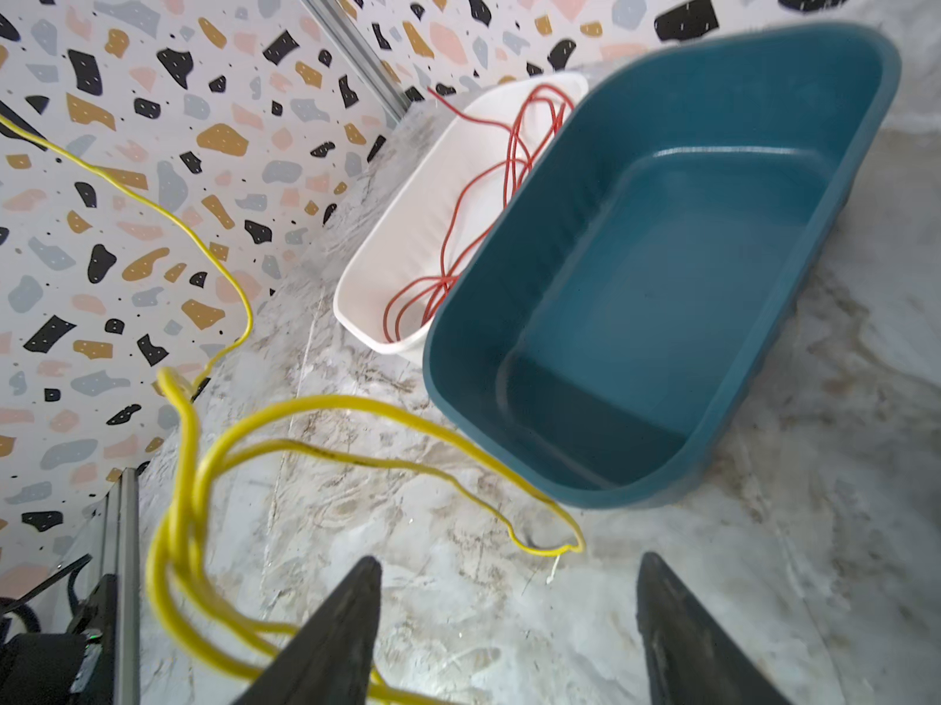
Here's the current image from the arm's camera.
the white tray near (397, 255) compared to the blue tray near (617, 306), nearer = The blue tray
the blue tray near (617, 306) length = 0.244 m
